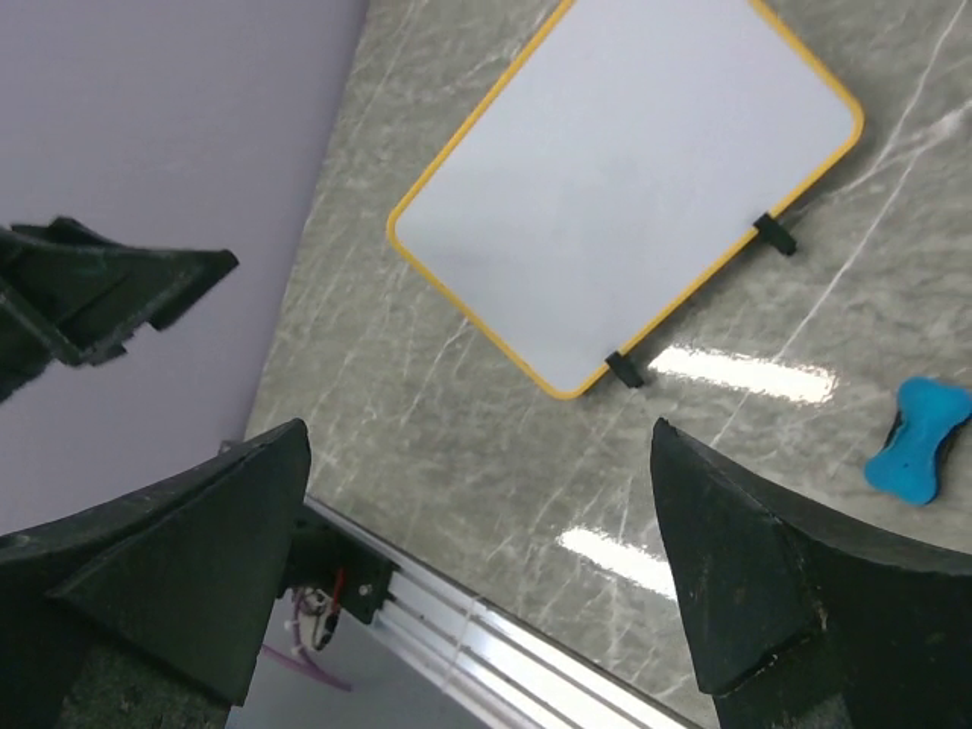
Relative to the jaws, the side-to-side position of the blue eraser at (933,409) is 0.26m right.
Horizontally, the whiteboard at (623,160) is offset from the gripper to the right.
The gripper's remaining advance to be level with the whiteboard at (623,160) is 0.31m.
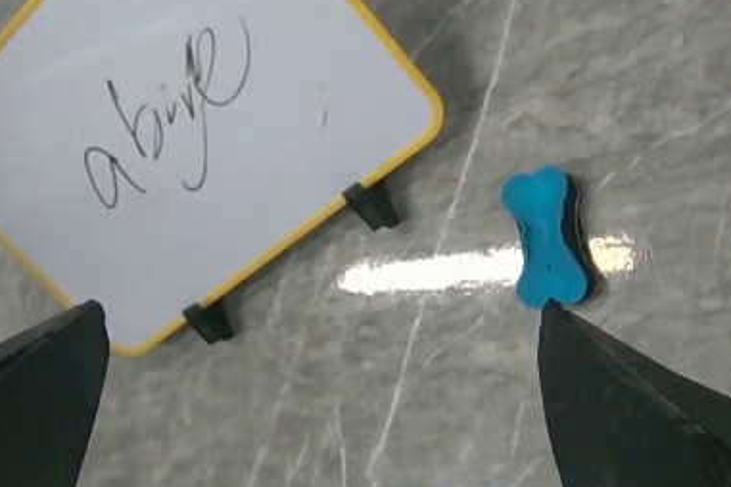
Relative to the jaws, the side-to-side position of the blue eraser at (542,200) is 0.11m right.
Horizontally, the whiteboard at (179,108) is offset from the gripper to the left.
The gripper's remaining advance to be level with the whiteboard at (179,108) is 0.26m.
